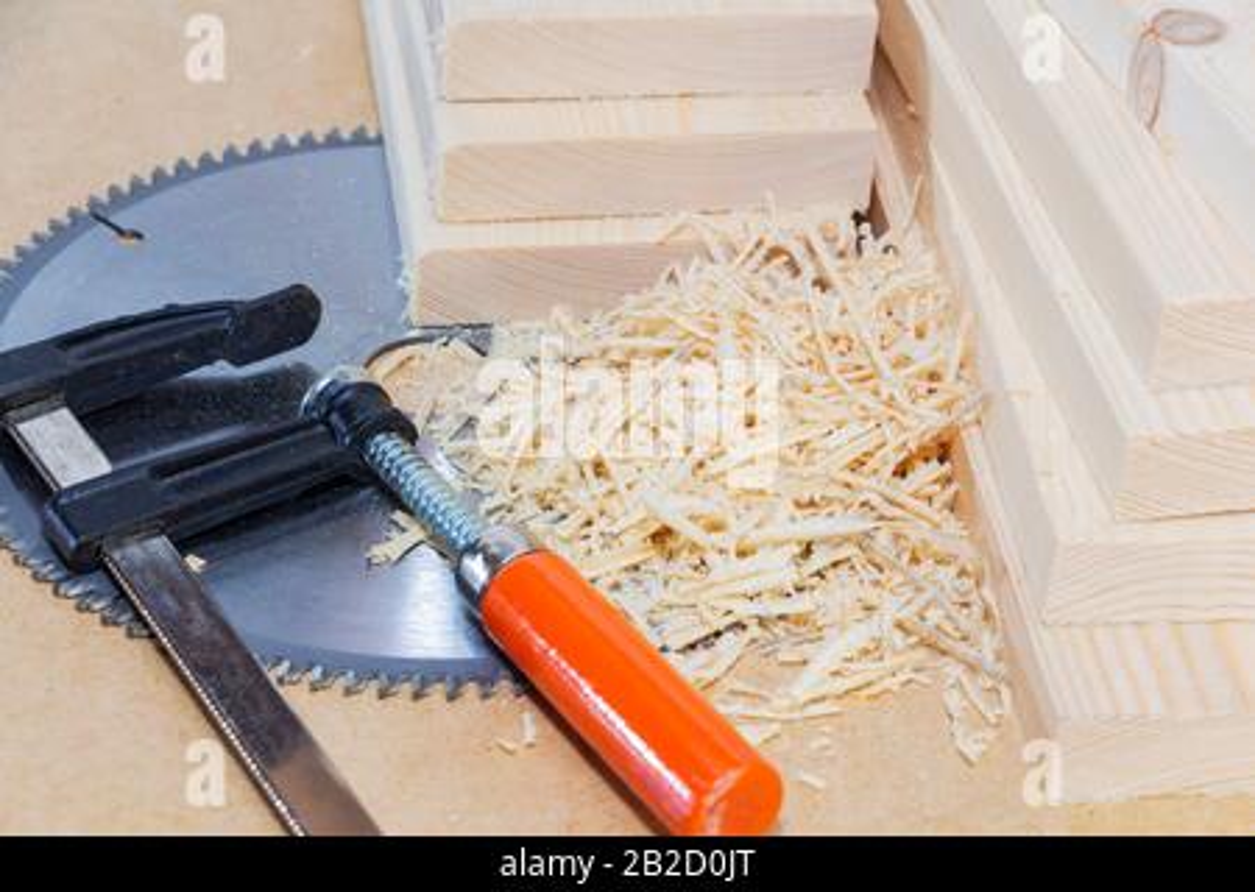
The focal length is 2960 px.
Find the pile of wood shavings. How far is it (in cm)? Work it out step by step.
Location: (787, 539)
Edges: (419, 349), (999, 645)
Size in pixels = √((999 - 419)² + (645 - 349)²) = 651 px
True size ≈ 20.7 cm
Distance = focal length × true size / size in pixels = 2960 × 20.7 / 651 = 94.1 cm
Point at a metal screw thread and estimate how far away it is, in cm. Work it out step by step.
Location: (425, 494)
Edges: (372, 439), (475, 544)
Size in pixels = √((475 - 372)² + (544 - 439)²) = 147 px
True size ≈ 4.6 cm
Distance = focal length × true size / size in pixels = 2960 × 4.6 / 147 = 92.6 cm
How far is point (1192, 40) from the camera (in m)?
0.921
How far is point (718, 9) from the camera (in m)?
1.018
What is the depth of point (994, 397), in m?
0.941
